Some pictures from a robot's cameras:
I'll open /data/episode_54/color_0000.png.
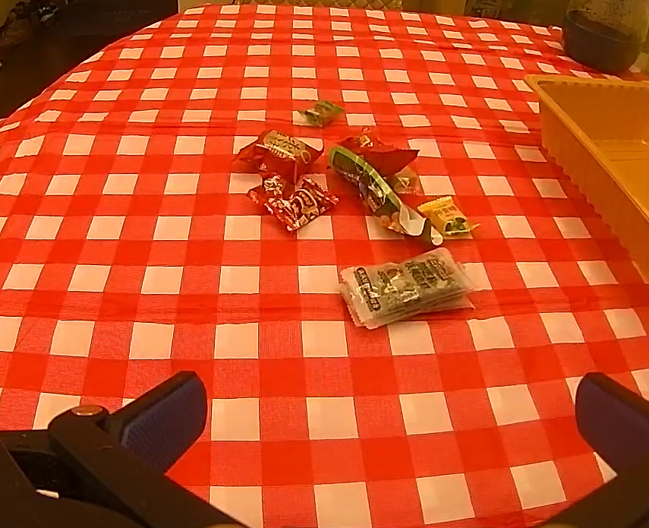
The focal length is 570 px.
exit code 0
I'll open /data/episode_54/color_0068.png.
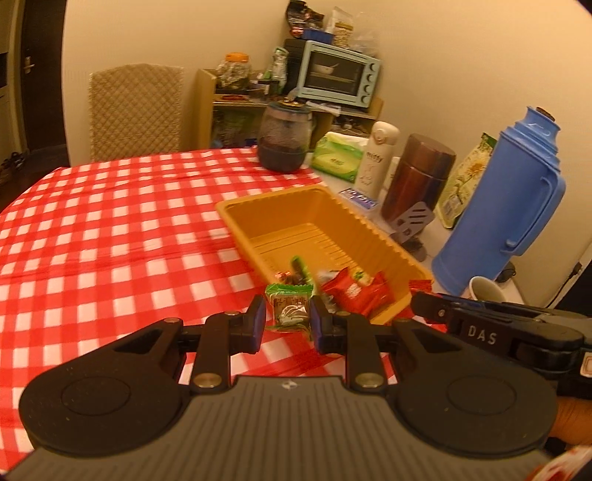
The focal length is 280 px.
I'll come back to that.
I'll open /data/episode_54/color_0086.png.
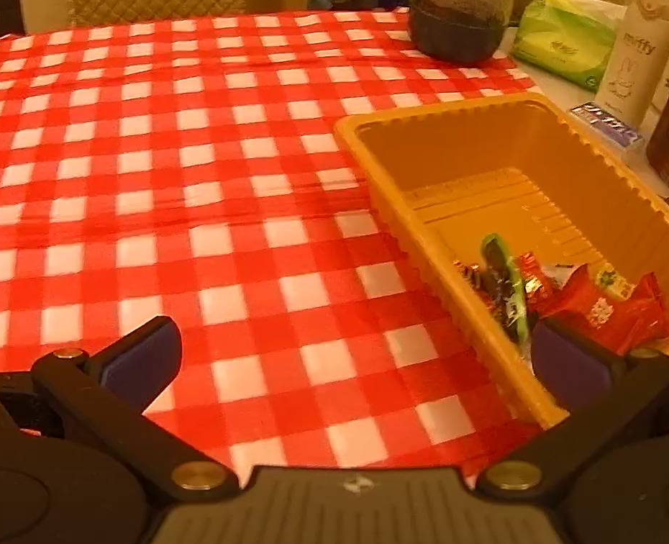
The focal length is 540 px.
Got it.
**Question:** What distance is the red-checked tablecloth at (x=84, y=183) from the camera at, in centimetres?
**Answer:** 40.6

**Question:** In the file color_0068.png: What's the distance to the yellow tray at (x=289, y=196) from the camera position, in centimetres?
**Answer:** 46.4

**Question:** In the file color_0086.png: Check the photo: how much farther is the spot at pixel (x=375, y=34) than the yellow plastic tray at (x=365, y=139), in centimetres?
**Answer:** 24.6

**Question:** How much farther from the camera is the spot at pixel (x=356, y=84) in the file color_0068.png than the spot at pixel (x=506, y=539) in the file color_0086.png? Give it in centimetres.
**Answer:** 121.8

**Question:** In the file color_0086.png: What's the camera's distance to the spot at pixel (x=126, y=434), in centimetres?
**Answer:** 7.4

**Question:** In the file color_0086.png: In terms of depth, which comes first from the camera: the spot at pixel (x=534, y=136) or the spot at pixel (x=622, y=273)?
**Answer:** spot at pixel (x=622, y=273)

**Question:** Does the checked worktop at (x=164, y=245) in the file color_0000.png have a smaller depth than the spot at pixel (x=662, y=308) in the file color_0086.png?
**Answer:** No

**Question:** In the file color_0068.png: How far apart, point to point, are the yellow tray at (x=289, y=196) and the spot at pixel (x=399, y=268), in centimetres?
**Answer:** 21.4

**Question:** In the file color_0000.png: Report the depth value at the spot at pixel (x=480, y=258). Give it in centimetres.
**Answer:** 41.9

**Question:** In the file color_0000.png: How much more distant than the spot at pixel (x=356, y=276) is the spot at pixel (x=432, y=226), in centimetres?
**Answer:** 7.1

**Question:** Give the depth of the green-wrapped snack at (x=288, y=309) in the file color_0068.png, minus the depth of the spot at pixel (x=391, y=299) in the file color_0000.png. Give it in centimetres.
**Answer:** -22.0

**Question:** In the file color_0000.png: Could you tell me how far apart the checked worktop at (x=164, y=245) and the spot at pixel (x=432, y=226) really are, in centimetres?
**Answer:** 20.8

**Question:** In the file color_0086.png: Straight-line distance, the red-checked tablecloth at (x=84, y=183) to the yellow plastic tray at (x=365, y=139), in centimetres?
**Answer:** 23.2

